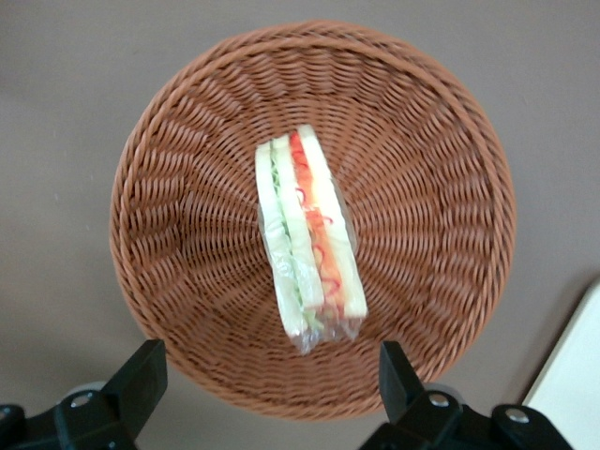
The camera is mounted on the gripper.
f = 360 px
Question: Assuming the camera doesn't move, which way should the rough woven wicker basket at x=187, y=234 be pushed sideways so it sits in the horizontal centre of the image?
[1] left [2] right
Answer: 2

Question: Given a 500 millimeters finger opening, is the rough woven wicker basket at x=187, y=234 narrow enough?
[1] No [2] Yes
Answer: 2

Question: Is the sandwich at x=307, y=240 closer to the camera than the rough woven wicker basket at x=187, y=234? Choose closer if so, farther if not.
[1] farther [2] closer
Answer: 2

Question: For a robot that picked up the rough woven wicker basket at x=187, y=234, which way would it carry it to reach the sandwich at x=307, y=240, left or right in the frame?
[1] right [2] left
Answer: 1

